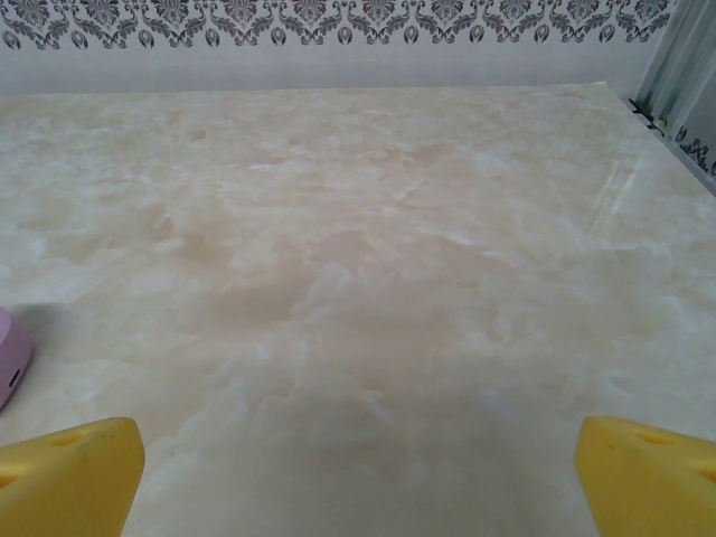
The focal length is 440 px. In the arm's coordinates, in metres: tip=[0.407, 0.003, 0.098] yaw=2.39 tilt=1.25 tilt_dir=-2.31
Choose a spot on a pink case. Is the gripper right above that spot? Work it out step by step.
Pink case: pixel (8, 358)
Going straight down, the gripper lands: below the picture
Gap right in the picture ≈ -0.154 m
Gap up in the picture ≈ 0.068 m
Picture right, in the arm's axes = (cos(yaw), sin(yaw)) = (cos(2.39), sin(2.39)) = (-0.731, 0.683)
Picture up, in the arm's axes = (-sin(yaw), cos(yaw)) = (-0.683, -0.731)
Move = gap right · picture right + gap up · picture up = -0.154 · (-0.731, 0.683) + 0.068 · (-0.683, -0.731) = (0.066, -0.155) m
Goal = tip + move = (0.407, 0.003) + (0.066, -0.155) = (0.473, -0.152) m
Distance to move = √(0.066² + (-0.155)²) = 0.168 m
Lined up (within 0.02 m)? 0.168 ≥ 0.02, so no
